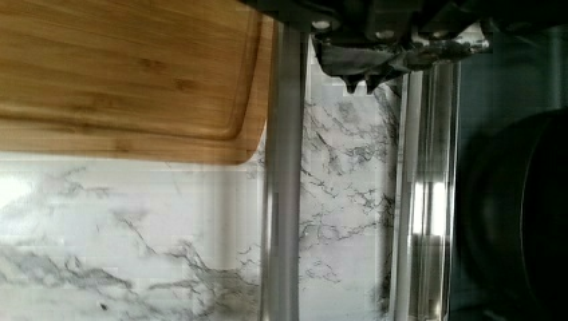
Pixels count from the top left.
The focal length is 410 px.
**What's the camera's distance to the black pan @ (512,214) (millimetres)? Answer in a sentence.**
I'd estimate 291 millimetres.

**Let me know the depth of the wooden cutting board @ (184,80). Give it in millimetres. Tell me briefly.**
Somewhere near 232 millimetres.

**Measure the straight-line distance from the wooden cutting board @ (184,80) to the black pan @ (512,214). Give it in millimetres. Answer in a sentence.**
They're about 238 millimetres apart.

